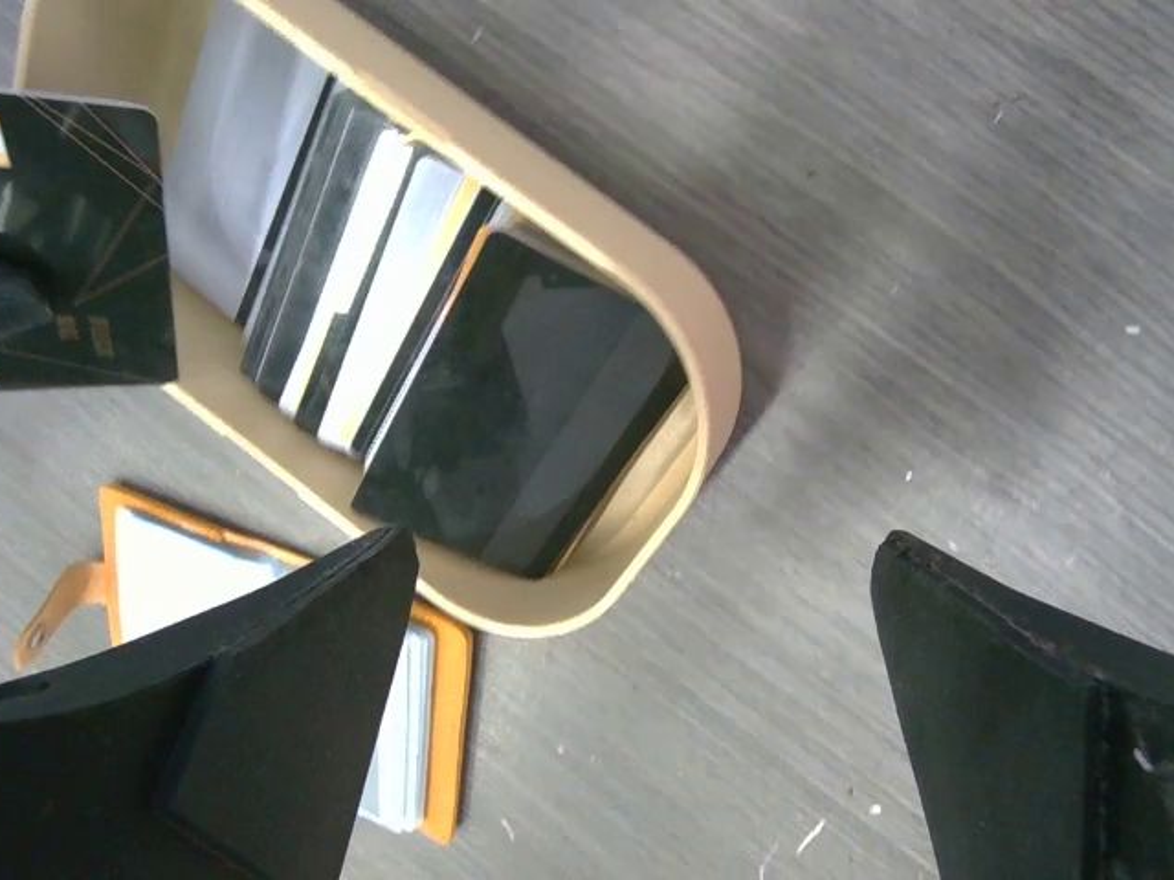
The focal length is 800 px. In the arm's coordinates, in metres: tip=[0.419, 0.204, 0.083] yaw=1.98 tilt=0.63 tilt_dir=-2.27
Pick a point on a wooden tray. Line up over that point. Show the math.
Wooden tray: at (103, 46)
Going straight down, the gripper lands at: (669, 504)
Error right in the picture ≈ -0.148 m
Error up in the picture ≈ 0.098 m
Picture right, in the arm's axes = (cos(yaw), sin(yaw)) = (cos(1.98), sin(1.98)) = (-0.398, 0.917)
Picture up, in the arm's axes = (-sin(yaw), cos(yaw)) = (-0.917, -0.398)
Move = error right × picture right + error up × picture up = -0.148 × (-0.398, 0.917) + 0.098 × (-0.917, -0.398) = (-0.031, -0.175) m
New position = tip + move = (0.419, 0.204) + (-0.031, -0.175) = (0.388, 0.029) m
Distance to move = √((-0.031)² + (-0.175)²) = 0.178 m
Lined up already (within 0.02 m)? 0.178 ≥ 0.02, so no
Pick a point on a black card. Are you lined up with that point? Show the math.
Black card: at (22, 173)
Going straight down, the gripper lands at: (669, 504)
Error right in the picture ≈ -0.119 m
Error up in the picture ≈ 0.068 m
Picture right, in the arm's axes = (cos(yaw), sin(yaw)) = (cos(1.98), sin(1.98)) = (-0.398, 0.917)
Picture up, in the arm's axes = (-sin(yaw), cos(yaw)) = (-0.917, -0.398)
Move = error right × picture right + error up × picture up = -0.119 × (-0.398, 0.917) + 0.068 × (-0.917, -0.398) = (-0.015, -0.136) m
New position = tip + move = (0.419, 0.204) + (-0.015, -0.136) = (0.404, 0.068) m
Distance to move = √((-0.015)² + (-0.136)²) = 0.137 m
Lined up (within 0.02 m)? 0.137 ≥ 0.02, so no
